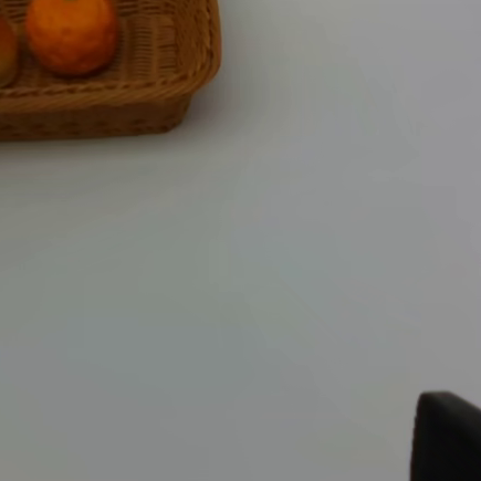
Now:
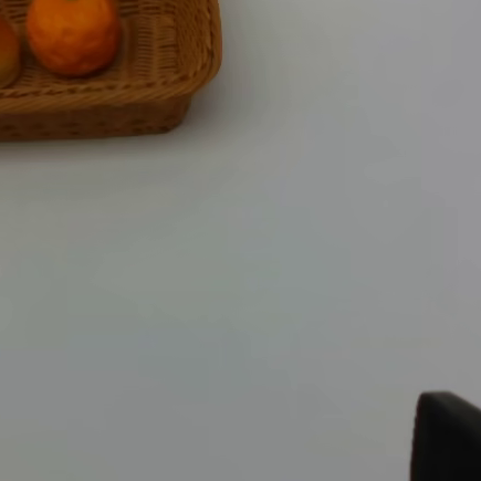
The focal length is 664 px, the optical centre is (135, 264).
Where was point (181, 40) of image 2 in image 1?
[181, 39]
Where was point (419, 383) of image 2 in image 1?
[420, 382]
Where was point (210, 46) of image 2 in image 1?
[209, 46]
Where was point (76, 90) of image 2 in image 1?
[76, 89]
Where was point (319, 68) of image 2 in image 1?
[318, 67]
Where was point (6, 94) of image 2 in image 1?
[5, 94]
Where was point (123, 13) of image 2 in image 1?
[122, 13]
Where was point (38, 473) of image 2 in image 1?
[38, 474]
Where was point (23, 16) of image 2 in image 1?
[22, 15]
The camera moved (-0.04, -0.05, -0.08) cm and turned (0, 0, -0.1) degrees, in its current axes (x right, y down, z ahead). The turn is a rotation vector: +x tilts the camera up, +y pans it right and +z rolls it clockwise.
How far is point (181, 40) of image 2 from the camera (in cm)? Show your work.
Match in image 1: (181, 39)
Lens distortion: small
Corrected for the turn = (181, 39) rotated by (0, 0, 0.1) degrees = (181, 39)
Disparity in y = 39 - 40 = -1 px, too small to triangulate
Depth by eye ≈ 54.4 cm
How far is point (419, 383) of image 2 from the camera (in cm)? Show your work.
Match in image 1: (420, 382)
Lens distortion: small
Corrected for the turn = (420, 382) rotated by (0, 0, 0.1) degrees = (420, 382)
Disparity in x = 420 - 419 = 1 px, too small to triangulate
Depth by eye ≈ 38.7 cm
